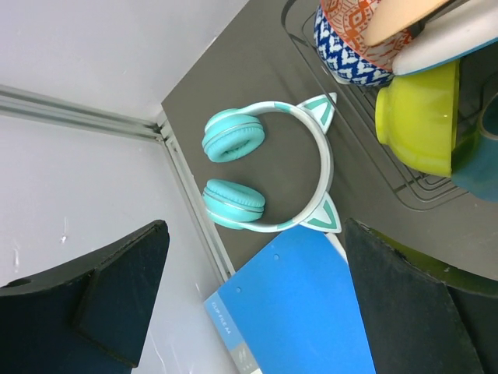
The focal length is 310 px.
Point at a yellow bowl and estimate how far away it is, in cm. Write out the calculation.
Location: (417, 108)
Opposite edges: (376, 114), (456, 118)
Apparent size = √((456 − 376)² + (118 − 114)²) = 80 px
Actual size ≈ 6.4 cm
Depth = focal length × actual size / apparent size = 310 × 6.4 / 80 = 24.8 cm
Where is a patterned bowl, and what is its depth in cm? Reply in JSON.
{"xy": [346, 65], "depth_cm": 28.1}
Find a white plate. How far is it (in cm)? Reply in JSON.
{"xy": [468, 27], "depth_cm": 18.0}
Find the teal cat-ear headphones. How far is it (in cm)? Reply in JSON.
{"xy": [234, 132], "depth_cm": 40.3}
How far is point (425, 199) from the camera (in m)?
0.332
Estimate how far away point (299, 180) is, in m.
0.419
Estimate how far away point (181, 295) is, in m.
0.485
